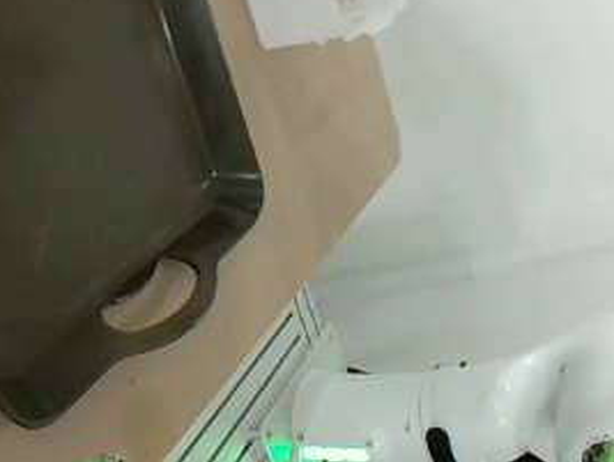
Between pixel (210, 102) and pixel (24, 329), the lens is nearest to pixel (24, 329).
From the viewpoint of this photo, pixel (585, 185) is 1292 millimetres away.
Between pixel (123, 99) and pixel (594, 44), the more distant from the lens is pixel (594, 44).
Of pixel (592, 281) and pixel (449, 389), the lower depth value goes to pixel (449, 389).
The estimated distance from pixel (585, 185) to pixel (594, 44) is 232 millimetres.
